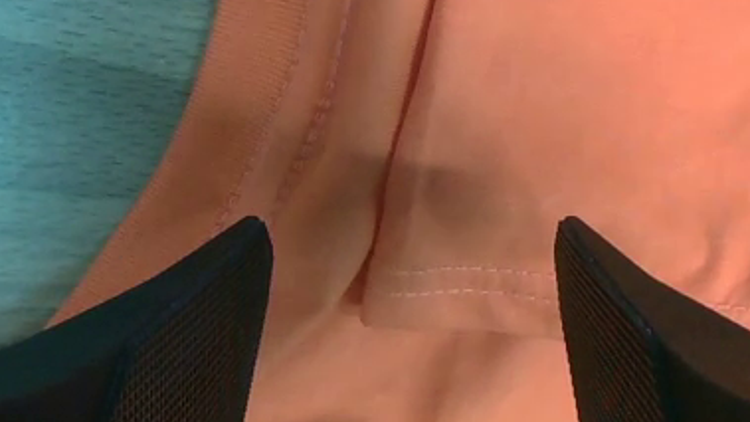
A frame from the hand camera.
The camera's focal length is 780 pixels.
| the folded sleeve at pixel (456,288) range from camera (meters) | 0.176 |
| TCP lateral offset to the folded sleeve at pixel (456,288) (meters) | right: 0.009 |
